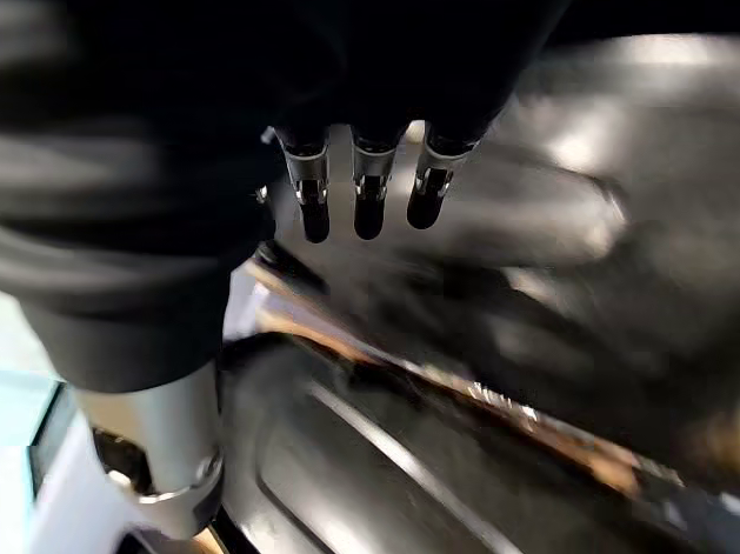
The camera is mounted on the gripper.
The spot at pixel (641, 354) — depth? A rough figure will do. Reply in plain English.
I'd say 16 cm.
How far does the spot at pixel (730, 459) lie from the point of view of this shot? A rough figure will do. Reply in plain English.
It's 14 cm away.
How far is the spot at pixel (730, 459) from the spot at pixel (634, 456)? A rough figure will do. Reply in plain English.
It's about 3 cm.
Distance of the spot at pixel (219, 485) relative to the spot at pixel (597, 338)? A rough figure will do. Reply in plain English.
~16 cm
Depth check: is the spot at pixel (188, 340) in front of the spot at pixel (728, 454) from the camera's point of view?
Yep.
Estimate how far from the lens the spot at pixel (597, 338) is. A rough figure will do. Reply in plain English.
About 17 cm from the camera.
